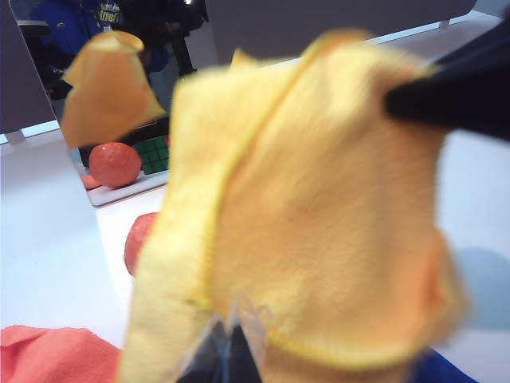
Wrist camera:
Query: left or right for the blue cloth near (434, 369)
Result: To bring the tool in line with the blue cloth near (434, 369), nudge it right.
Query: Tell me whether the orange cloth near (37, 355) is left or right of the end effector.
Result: Relative to the gripper, the orange cloth near (37, 355) is on the left.
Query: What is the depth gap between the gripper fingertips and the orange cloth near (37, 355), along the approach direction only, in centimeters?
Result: The axial distance from the jaws to the orange cloth near (37, 355) is 10.4 cm.
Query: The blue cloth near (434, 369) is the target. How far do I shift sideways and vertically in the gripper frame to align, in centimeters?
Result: To center the blue cloth near (434, 369) on the tool axis, the gripper moves 14.7 cm right and 18.6 cm down.
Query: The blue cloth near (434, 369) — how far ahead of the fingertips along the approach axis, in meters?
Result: The forward distance from the fingertips along the approach axis to the blue cloth near (434, 369) is 0.123 m.
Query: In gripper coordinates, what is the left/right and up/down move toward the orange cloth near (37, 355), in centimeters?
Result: The in-plane displacement from the gripper axis to the orange cloth near (37, 355) amounts to 15.2 cm left and 14.9 cm down.
